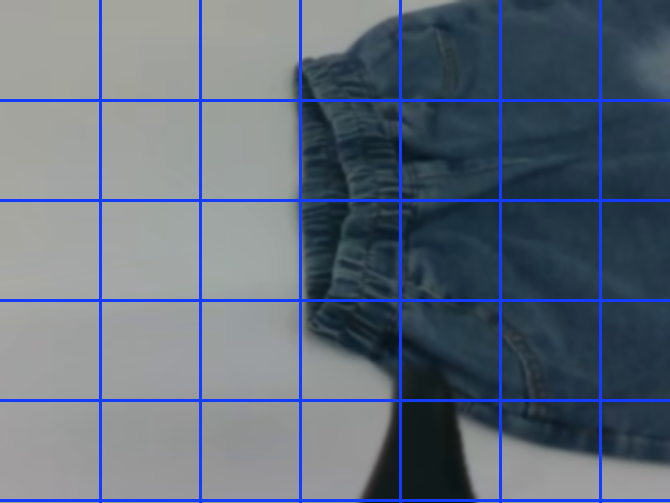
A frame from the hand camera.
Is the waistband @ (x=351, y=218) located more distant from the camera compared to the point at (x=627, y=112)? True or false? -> false
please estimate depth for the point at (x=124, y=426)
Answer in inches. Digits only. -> 18.3
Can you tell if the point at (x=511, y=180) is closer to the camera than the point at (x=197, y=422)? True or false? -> false
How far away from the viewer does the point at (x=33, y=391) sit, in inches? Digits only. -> 18.6
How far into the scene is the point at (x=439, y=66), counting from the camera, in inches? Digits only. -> 24.6
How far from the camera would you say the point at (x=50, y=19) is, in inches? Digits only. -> 25.4
